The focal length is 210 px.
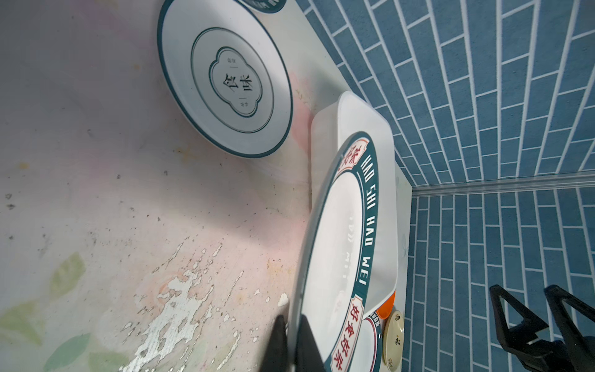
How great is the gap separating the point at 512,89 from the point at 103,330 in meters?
0.750

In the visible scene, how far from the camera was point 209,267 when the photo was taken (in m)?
0.239

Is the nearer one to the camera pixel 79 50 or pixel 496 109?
pixel 79 50

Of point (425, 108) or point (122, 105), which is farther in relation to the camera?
point (425, 108)

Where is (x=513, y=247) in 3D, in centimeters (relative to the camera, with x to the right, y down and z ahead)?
(71.5, 12.9, 66.1)

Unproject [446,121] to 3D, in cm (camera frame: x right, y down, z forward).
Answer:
(41.6, -20.2, 55.1)

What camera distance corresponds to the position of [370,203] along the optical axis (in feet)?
0.647

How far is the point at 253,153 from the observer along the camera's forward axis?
0.882 feet

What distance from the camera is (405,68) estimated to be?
0.452m

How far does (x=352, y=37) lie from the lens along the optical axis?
421mm

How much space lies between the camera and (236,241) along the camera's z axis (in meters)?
0.265

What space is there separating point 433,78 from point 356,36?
193 millimetres

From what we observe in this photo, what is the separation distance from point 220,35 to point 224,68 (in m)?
0.038

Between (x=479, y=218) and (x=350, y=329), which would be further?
(x=479, y=218)

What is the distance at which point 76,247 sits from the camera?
6.42 inches

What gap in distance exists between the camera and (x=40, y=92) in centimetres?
15.4

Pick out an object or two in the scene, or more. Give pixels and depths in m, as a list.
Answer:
- thin-ringed white plate (225, 81): 0.262 m

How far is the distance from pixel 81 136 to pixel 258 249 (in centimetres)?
20.6
